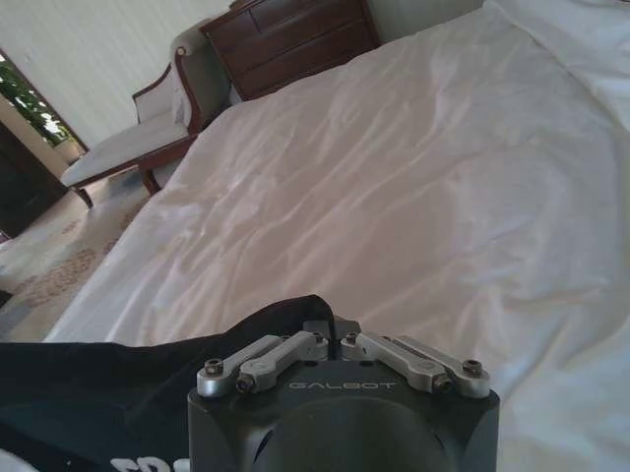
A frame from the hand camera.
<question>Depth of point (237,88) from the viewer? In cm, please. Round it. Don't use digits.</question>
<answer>Three hundred centimetres.</answer>
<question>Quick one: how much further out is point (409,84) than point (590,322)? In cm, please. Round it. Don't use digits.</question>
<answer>Sixty-one centimetres.</answer>
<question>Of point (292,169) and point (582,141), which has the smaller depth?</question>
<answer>Point (582,141).</answer>
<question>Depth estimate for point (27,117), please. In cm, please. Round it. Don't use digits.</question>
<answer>Four hundred seventy centimetres.</answer>
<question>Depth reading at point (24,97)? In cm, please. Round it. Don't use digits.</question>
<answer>Four hundred seventy-seven centimetres.</answer>
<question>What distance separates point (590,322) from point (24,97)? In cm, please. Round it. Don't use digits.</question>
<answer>Six hundred fourteen centimetres.</answer>
